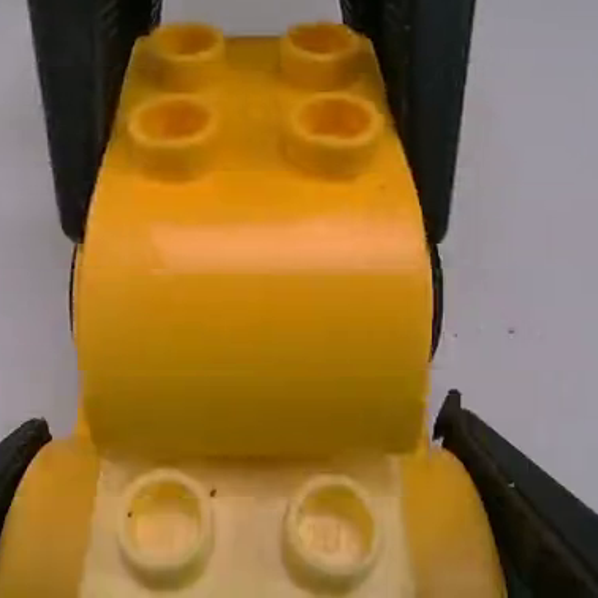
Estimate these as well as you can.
- Move the jaws to point at the yellow block near (252,301): how far each way?
A. 0.0 inches right; 1.5 inches down
B. 0.0 inches right; 1.5 inches up
- B
- At what distance from the camera does the yellow block near (252,301) appear?
A. 1.2 inches
B. 2.4 inches
- B
